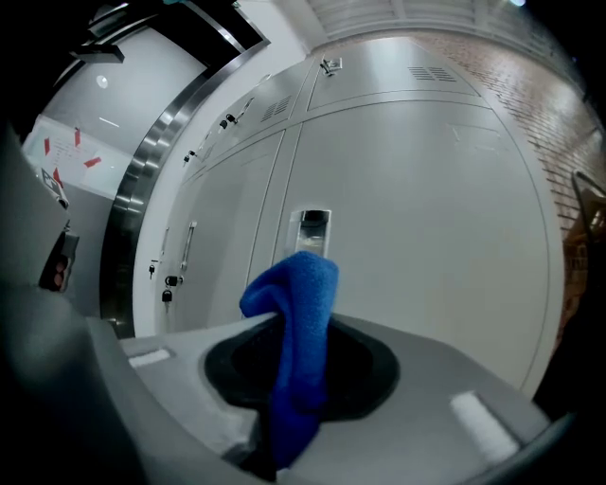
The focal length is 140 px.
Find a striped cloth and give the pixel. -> not in view
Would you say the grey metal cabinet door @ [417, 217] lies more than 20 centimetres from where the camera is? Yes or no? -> no
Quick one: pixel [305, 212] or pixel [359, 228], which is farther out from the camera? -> pixel [305, 212]
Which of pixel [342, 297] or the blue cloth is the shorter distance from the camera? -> the blue cloth
